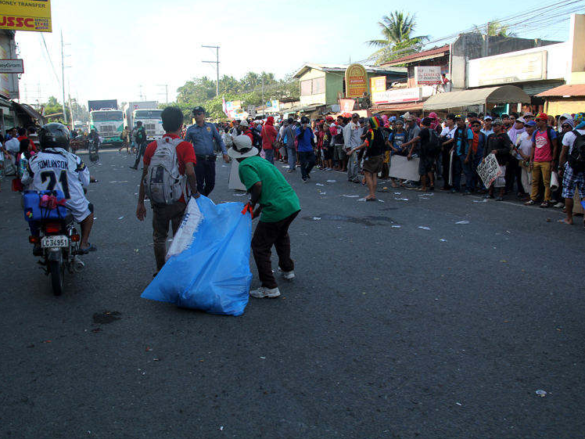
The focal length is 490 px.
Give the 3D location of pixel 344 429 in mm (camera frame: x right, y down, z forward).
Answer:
(284, 1141, 2649)

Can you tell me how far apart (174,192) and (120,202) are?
659 centimetres

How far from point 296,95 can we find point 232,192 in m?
48.0

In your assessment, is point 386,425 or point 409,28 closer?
point 386,425

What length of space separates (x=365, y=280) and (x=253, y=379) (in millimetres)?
2248

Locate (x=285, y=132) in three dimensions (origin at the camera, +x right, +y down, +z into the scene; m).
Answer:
(-0.22, -2.96, 16.61)

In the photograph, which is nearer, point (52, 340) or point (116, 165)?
point (52, 340)

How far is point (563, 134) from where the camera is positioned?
851 centimetres

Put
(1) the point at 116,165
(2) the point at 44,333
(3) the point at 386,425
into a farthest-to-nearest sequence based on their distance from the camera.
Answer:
1. (1) the point at 116,165
2. (2) the point at 44,333
3. (3) the point at 386,425

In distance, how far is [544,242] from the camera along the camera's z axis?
6.63 metres

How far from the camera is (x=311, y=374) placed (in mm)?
3237

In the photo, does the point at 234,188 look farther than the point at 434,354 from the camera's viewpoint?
Yes

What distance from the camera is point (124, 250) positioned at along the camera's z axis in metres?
6.51

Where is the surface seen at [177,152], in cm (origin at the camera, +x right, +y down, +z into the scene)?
(-111, -64, 475)

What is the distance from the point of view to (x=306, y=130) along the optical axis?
44.9ft

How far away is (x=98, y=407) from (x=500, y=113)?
22.0 m

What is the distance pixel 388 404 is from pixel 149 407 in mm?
1406

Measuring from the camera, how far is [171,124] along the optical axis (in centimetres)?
488

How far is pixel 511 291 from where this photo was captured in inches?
185

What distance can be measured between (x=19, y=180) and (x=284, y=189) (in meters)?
3.25

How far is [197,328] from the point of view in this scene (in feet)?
13.1

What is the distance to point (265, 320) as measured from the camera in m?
4.14

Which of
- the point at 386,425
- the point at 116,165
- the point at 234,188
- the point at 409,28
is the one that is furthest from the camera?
the point at 409,28
